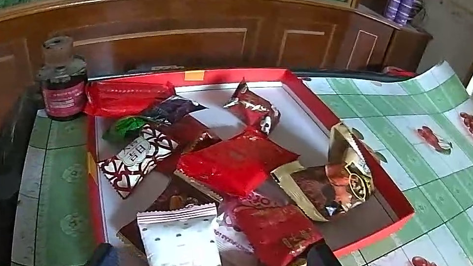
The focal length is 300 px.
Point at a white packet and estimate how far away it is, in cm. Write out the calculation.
Location: (180, 244)
Edges: (143, 247), (215, 239)
Apparent size = sqrt((215 - 143)^2 + (247 - 239)^2) = 72 px
Actual size ≈ 4.7 cm
Distance = focal length * actual size / apparent size = 300 * 4.7 / 72 = 19.6 cm
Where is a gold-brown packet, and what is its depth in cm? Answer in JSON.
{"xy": [344, 178], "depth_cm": 22.2}
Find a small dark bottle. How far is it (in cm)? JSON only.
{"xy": [64, 80], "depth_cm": 27.8}
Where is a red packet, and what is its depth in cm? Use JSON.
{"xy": [236, 164], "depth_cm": 23.8}
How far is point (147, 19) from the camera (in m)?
0.910
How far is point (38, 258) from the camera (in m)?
0.193
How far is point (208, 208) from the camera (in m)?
0.209
